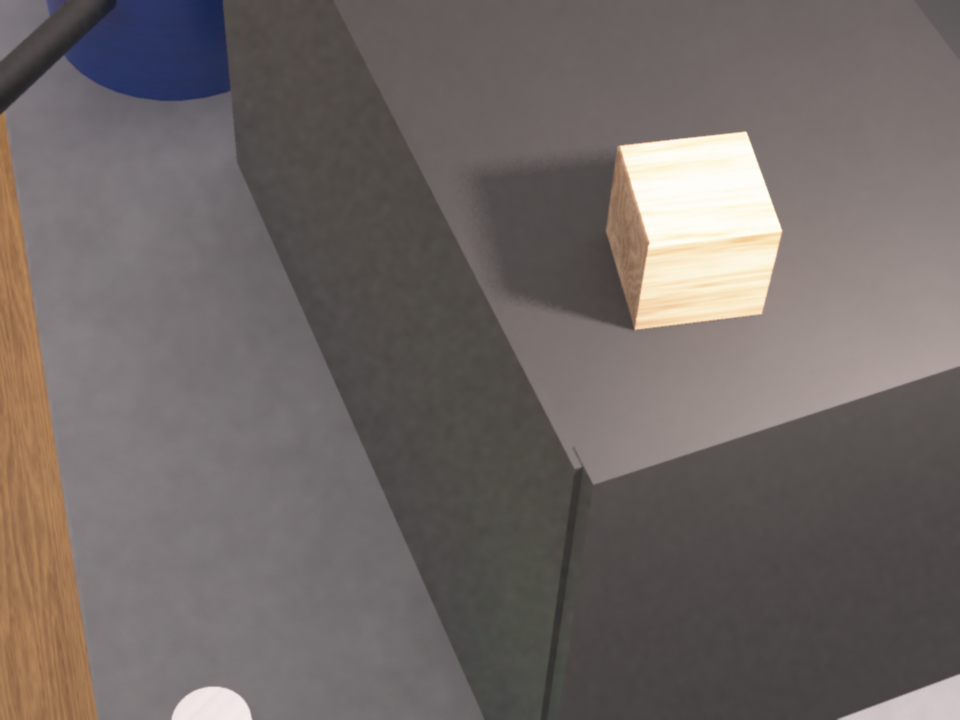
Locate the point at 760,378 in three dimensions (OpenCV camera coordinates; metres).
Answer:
(0.107, 0.007, 0.759)

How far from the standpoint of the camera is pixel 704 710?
0.935 metres

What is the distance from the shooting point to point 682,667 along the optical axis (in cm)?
88.6

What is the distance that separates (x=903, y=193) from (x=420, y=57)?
0.700 ft

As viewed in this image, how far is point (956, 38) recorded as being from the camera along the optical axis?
3.544 feet

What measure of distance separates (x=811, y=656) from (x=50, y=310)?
0.491m

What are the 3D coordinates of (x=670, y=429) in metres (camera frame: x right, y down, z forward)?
(0.071, 0.026, 0.742)

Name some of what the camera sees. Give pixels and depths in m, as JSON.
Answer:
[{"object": "block", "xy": [691, 230], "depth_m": 0.735}]

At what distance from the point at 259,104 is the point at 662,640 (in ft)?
1.363

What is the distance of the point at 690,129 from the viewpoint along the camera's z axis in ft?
2.745

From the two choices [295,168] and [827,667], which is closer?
[827,667]

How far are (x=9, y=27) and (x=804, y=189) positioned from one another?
0.662 m

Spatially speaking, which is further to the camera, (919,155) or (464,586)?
(464,586)

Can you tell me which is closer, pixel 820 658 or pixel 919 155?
pixel 919 155

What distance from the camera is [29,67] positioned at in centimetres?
112.1

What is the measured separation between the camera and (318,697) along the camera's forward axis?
1.010 m

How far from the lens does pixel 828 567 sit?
2.834 feet

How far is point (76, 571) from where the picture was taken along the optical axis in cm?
105.0
